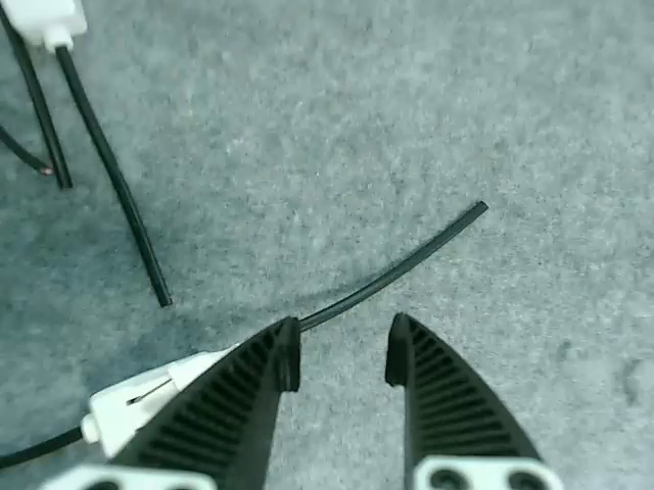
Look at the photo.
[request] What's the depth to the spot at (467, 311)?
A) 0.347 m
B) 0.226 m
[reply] B)
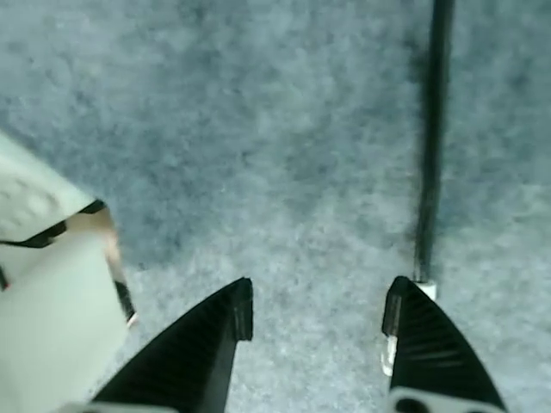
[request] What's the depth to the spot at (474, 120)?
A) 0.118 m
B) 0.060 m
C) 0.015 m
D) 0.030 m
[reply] A)
